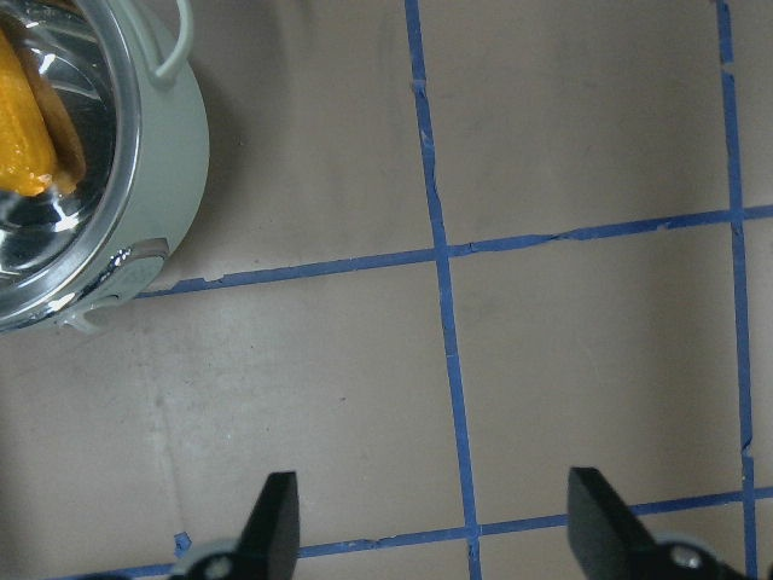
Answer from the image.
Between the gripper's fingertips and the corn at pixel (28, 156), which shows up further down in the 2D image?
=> the gripper's fingertips
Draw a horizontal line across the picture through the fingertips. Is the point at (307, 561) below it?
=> yes
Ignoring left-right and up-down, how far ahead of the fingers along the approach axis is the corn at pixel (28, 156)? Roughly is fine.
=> 0.20m
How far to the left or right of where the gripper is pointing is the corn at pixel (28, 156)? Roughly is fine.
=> left 0.24m
